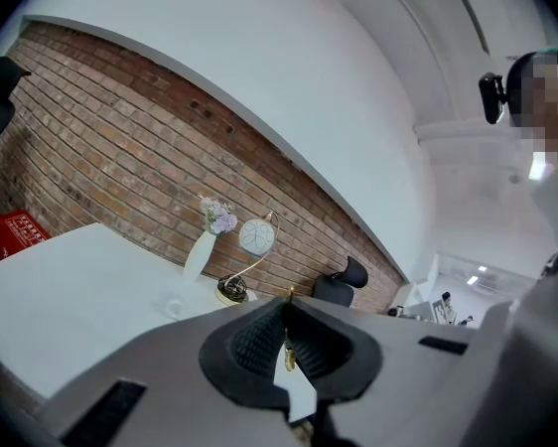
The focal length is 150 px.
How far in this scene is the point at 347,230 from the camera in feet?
3.43

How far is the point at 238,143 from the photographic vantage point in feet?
2.04

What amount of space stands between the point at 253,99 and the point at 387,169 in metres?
1.05

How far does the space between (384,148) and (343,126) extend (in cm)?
49.2

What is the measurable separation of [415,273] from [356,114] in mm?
2656

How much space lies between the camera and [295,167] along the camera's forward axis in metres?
0.77

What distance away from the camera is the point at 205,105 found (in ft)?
1.71

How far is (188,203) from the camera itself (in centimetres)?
57.7

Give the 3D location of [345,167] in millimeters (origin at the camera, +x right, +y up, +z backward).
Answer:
(355, 305, -739)

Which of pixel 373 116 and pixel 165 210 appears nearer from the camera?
pixel 165 210

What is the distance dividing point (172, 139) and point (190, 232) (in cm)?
40.2

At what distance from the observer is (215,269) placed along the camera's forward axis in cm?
67.6

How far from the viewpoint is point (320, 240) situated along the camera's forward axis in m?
0.94

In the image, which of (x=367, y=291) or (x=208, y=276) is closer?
(x=208, y=276)

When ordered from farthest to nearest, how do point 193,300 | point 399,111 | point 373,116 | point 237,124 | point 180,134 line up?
point 399,111 > point 373,116 > point 237,124 > point 180,134 > point 193,300

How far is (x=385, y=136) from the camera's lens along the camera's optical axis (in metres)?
0.89

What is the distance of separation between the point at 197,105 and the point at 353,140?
0.82 metres

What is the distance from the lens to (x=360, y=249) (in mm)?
1177

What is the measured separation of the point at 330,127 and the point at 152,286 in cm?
99.1

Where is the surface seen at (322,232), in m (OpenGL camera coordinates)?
(0.277, -0.061, -0.936)

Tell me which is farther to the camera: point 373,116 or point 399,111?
point 399,111

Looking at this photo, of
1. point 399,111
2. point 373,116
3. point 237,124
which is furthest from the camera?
point 399,111

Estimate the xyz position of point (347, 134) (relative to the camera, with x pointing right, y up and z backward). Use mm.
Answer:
(372, 494, -710)
